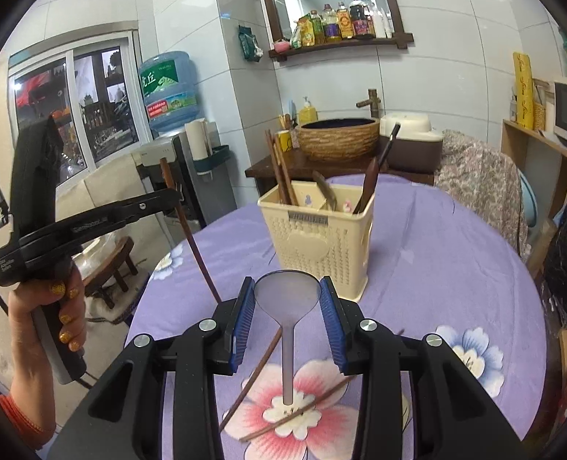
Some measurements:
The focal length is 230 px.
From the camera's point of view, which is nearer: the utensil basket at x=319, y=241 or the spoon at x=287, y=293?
The spoon, I think.
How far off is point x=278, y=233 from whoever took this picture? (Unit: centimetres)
I'd say 31 cm.
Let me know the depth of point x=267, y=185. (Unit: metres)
I'd estimate 1.02 m.
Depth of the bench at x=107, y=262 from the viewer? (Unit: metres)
Estimated at 0.51 m.
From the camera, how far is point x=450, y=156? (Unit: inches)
Looks like 25 in.
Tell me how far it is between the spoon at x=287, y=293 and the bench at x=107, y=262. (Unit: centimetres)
They're about 66 cm apart.
